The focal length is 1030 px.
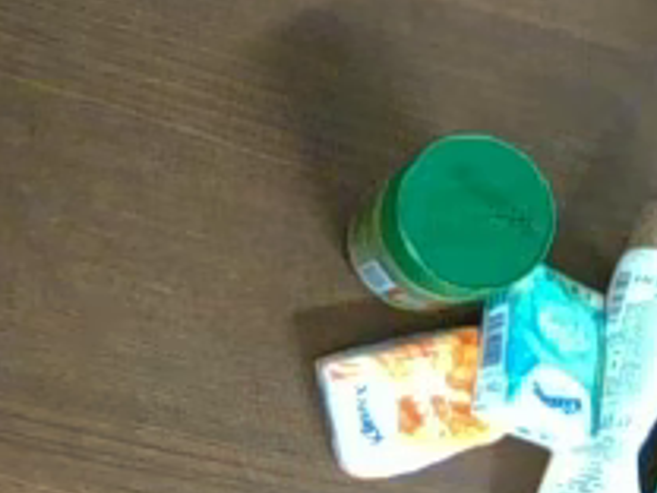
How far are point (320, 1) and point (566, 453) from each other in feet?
0.811

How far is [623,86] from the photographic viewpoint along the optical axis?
556 millimetres

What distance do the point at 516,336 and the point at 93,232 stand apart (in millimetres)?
200

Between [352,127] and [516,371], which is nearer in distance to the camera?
[516,371]

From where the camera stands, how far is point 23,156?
48.2 cm

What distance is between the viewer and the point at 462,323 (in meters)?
0.514

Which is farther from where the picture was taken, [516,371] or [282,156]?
[282,156]

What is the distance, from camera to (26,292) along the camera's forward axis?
472 millimetres

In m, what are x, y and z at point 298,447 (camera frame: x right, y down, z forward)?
(-0.016, 0.094, 0.488)

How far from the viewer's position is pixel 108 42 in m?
0.501

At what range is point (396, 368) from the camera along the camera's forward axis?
47.8cm

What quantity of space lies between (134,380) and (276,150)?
0.436 feet

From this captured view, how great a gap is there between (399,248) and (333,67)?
0.128m

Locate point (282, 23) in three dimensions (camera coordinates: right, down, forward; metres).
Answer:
(-0.025, -0.113, 0.523)

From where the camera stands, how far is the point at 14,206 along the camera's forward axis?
1.566 ft

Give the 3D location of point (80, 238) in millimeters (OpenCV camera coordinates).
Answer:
(-119, -4, 482)

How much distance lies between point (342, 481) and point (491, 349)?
0.092 m

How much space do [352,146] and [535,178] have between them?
10.6cm

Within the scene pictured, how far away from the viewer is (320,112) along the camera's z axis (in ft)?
1.703

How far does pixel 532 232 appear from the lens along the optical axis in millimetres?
443
